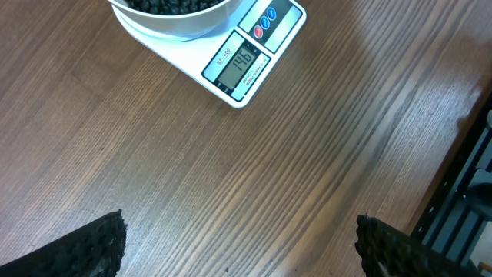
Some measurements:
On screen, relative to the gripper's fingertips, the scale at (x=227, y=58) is higher.
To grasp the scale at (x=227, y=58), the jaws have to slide left.
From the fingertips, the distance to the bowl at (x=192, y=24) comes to 18.1cm.
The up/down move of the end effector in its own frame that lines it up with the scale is 2.9cm up.
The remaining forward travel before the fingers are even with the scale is 22.6cm.
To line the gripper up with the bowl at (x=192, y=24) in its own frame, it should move 4.6cm left and 6.7cm up.
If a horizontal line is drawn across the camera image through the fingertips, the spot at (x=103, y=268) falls below it.
